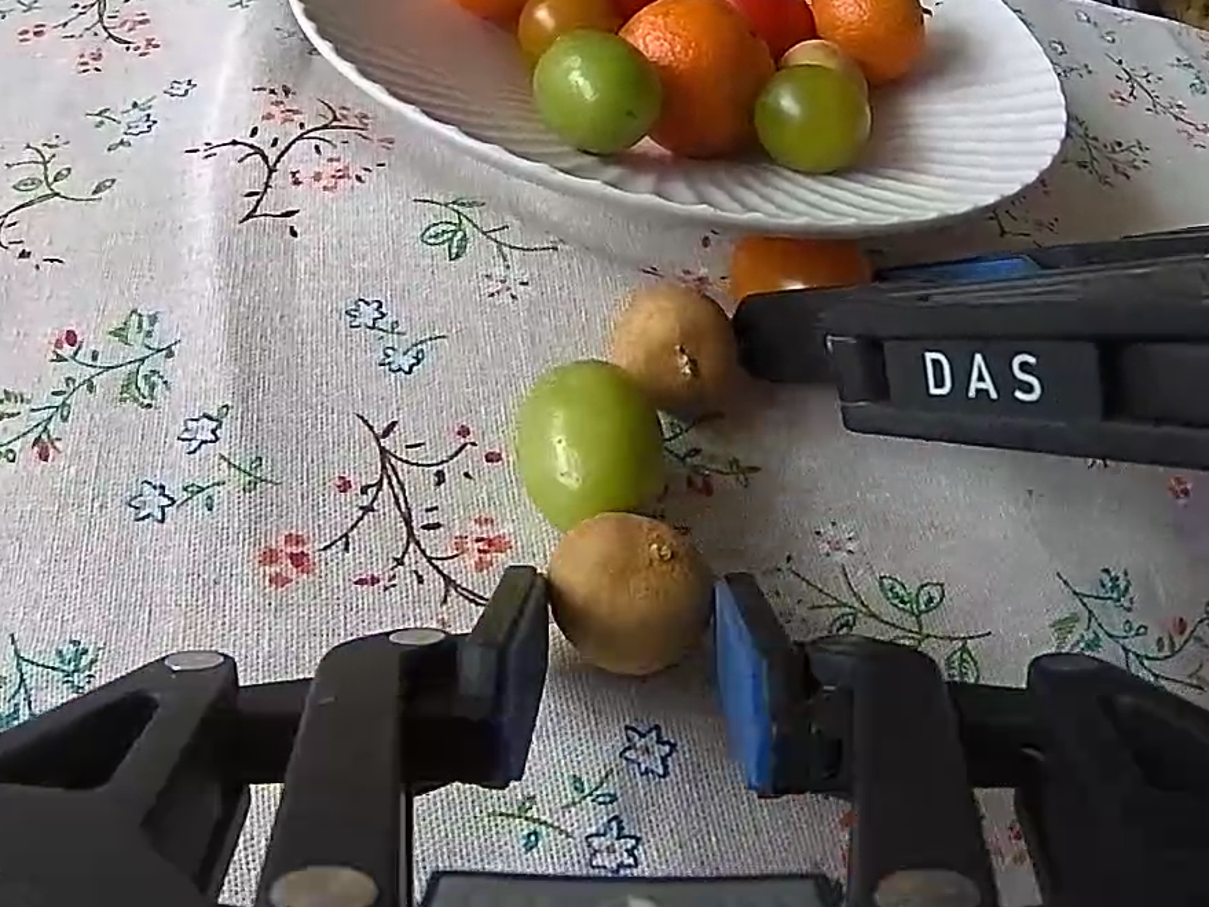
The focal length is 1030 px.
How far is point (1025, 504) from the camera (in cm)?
19.6
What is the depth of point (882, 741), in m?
0.082
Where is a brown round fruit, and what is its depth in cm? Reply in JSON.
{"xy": [630, 591], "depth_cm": 14.0}
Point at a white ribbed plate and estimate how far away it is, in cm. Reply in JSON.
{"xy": [975, 147], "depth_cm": 23.2}
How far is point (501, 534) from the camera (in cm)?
17.5
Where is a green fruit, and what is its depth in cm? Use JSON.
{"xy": [589, 443], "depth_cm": 16.9}
